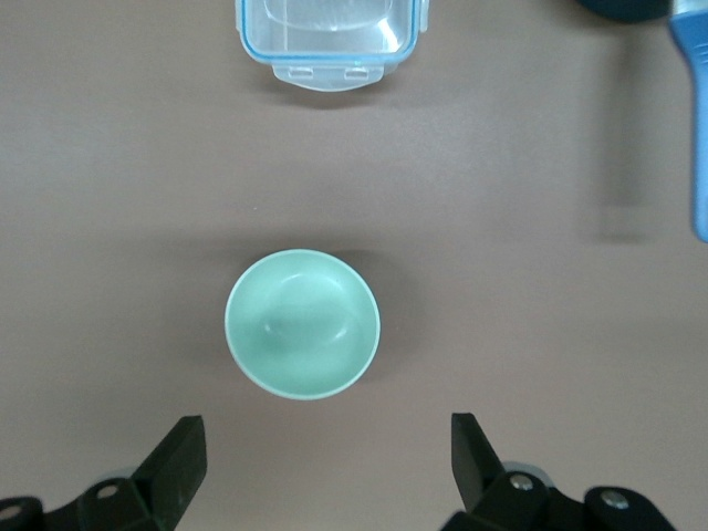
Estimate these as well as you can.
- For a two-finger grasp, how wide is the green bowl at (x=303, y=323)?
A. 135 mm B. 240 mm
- A
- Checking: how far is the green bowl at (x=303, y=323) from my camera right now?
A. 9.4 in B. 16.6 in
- B
